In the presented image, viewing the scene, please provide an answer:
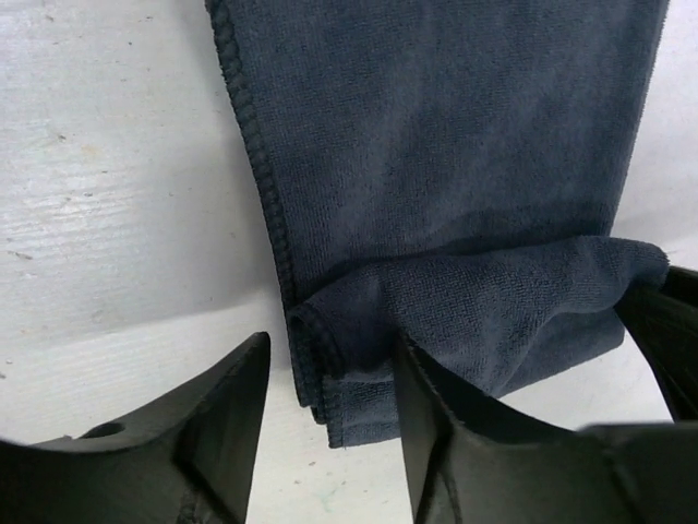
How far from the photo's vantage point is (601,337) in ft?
0.644

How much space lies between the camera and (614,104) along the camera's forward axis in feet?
0.546

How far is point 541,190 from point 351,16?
0.335ft

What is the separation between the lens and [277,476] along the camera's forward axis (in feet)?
0.736

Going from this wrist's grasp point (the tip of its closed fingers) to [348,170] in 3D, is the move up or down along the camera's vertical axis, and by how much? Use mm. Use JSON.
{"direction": "up", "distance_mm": 55}

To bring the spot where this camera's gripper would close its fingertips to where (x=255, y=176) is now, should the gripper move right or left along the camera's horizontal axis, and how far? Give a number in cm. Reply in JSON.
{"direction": "left", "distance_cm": 2.3}

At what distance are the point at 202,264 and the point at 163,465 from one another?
99 mm

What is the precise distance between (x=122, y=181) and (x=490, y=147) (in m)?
0.126

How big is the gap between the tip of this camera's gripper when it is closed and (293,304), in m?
0.019

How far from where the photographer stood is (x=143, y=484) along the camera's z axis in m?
0.055

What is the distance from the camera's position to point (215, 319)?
0.164m

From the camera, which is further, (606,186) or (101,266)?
(606,186)

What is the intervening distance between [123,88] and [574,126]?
0.521ft

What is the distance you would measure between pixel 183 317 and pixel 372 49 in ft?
0.374

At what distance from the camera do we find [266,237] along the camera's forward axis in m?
0.154

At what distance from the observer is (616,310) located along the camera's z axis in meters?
0.174

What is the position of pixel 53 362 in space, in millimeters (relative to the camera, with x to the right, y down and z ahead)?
(-109, 35, 152)

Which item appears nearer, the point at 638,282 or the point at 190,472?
the point at 190,472

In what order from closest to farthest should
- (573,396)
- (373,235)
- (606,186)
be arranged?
(373,235) → (606,186) → (573,396)

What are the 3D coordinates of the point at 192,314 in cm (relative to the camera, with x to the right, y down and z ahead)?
(-6.2, 1.9, 16.0)

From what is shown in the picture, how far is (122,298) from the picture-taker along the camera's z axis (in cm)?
14.8

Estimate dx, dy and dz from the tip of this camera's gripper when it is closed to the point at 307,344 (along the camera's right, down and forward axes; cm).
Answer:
(-0.9, 0.3, 0.2)

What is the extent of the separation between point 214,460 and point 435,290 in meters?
0.090

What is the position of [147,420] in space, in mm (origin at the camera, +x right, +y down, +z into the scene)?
(-37, 28, 76)

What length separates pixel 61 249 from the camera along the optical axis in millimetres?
134

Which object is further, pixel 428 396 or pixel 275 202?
pixel 275 202

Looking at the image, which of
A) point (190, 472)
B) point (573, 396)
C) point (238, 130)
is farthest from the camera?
point (573, 396)
